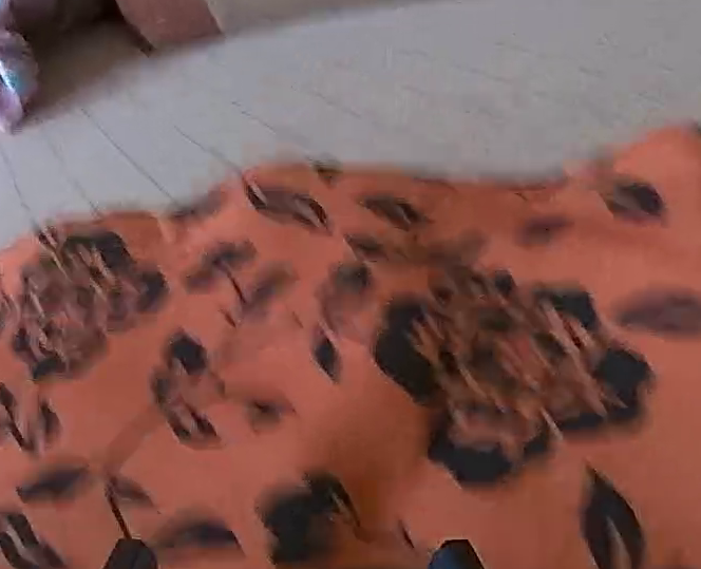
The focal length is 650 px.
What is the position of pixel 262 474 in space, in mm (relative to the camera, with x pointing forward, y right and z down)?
(159, -22, 48)

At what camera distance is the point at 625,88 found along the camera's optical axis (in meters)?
0.292

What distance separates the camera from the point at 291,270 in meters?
0.212

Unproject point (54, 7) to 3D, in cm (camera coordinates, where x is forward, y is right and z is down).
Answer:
(49.0, -24.8, -25.1)

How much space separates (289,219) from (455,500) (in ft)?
0.392

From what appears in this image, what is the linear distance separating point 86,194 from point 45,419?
182 mm

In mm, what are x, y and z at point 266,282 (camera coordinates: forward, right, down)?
(213, -27, -1)

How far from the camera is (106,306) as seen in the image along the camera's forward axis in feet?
0.777

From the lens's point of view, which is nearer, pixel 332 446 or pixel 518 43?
pixel 332 446

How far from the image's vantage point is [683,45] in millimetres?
312

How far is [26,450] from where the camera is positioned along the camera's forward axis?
19.5cm

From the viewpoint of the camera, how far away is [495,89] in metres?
0.315

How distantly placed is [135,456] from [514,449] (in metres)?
0.108

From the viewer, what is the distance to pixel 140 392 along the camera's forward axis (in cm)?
19.9

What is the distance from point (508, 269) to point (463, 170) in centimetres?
8.5

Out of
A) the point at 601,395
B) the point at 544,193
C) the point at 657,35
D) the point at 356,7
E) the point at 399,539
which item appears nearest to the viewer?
the point at 399,539

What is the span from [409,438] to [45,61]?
1.687ft

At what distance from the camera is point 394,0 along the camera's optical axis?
1.461 ft

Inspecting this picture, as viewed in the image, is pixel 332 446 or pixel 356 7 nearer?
pixel 332 446

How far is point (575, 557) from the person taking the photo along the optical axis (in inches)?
5.32

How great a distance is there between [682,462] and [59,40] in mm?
576

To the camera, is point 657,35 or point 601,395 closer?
point 601,395

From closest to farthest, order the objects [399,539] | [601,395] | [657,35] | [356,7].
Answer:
[399,539]
[601,395]
[657,35]
[356,7]
